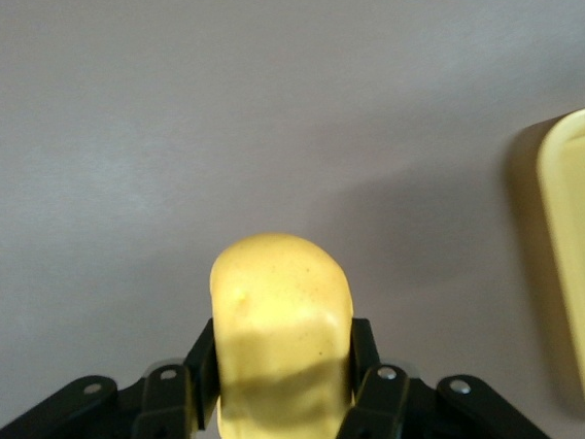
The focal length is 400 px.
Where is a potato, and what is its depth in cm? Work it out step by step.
Pixel: (280, 314)
Opposite edges: (214, 340), (350, 340)
Size in the image = 350 - 214 = 136 px
Physical size ~ 4.7 cm
Distance = focal length * physical size / size in the image = 400 * 4.7 / 136 = 13.8 cm
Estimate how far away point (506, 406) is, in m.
0.099
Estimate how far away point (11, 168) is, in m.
0.293
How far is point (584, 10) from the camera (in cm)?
29.4
